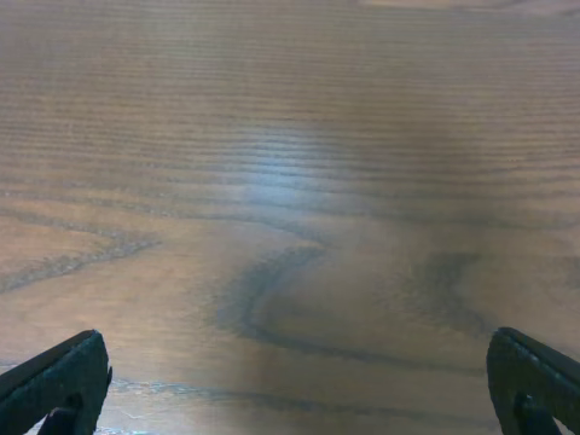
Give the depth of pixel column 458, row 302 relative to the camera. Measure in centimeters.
around 18.5 centimeters
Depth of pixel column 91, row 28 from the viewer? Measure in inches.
around 9.6 inches
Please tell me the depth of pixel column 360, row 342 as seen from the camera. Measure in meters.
around 0.175 meters
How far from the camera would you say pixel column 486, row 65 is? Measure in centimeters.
around 24.7 centimeters
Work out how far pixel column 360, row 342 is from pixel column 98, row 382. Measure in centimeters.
around 11.4 centimeters
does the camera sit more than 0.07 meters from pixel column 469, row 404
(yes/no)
yes
